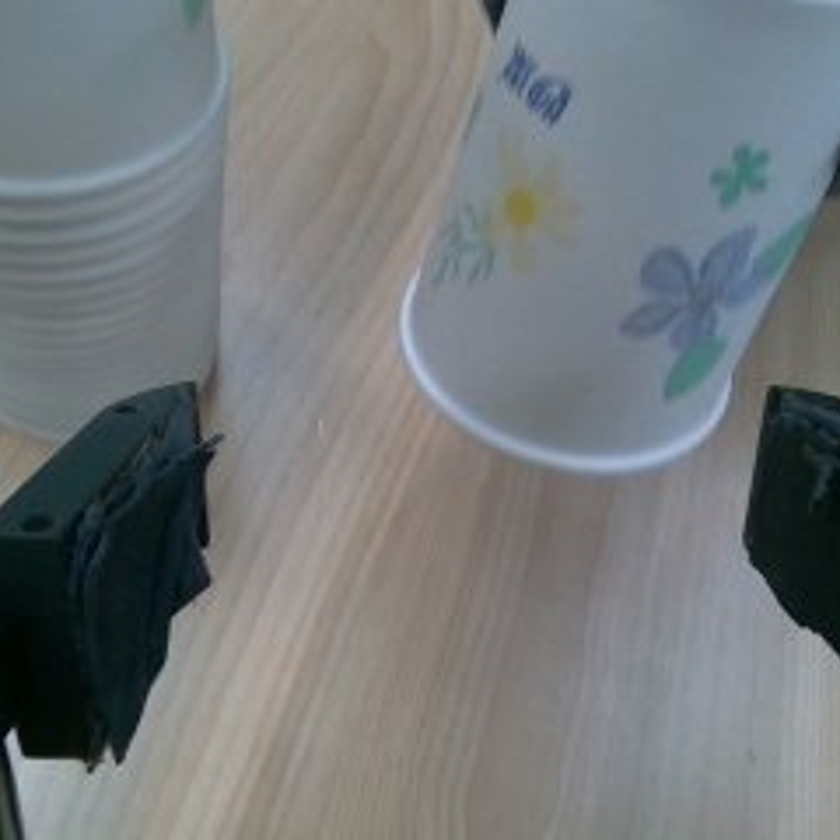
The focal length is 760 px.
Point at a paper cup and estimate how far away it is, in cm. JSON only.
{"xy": [666, 110], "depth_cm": 10.1}
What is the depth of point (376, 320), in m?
0.247
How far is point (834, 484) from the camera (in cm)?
7.4
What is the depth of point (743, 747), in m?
0.206
